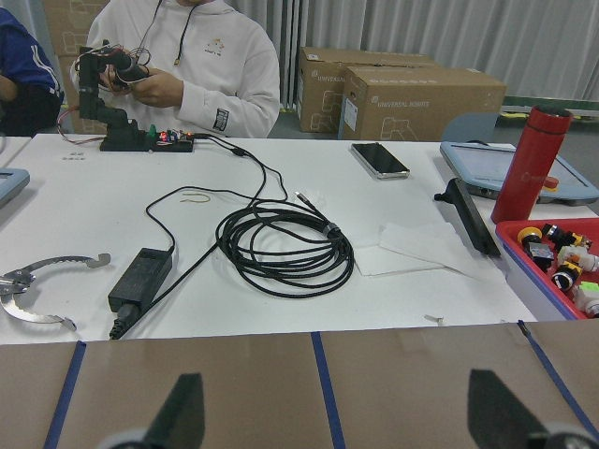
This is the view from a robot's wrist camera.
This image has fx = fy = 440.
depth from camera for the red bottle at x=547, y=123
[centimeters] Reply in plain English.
The depth of the red bottle at x=547, y=123 is 69.6 centimeters.
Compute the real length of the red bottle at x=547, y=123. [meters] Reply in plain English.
Lengthwise, the red bottle at x=547, y=123 comes in at around 0.204 meters.
